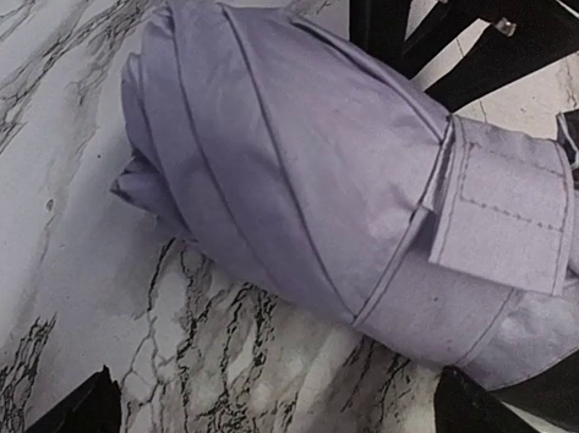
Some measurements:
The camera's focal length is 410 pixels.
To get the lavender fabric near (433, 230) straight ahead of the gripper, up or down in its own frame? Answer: up
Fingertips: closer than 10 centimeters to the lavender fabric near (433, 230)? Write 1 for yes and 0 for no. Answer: 1
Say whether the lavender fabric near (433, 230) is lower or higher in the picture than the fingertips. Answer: higher
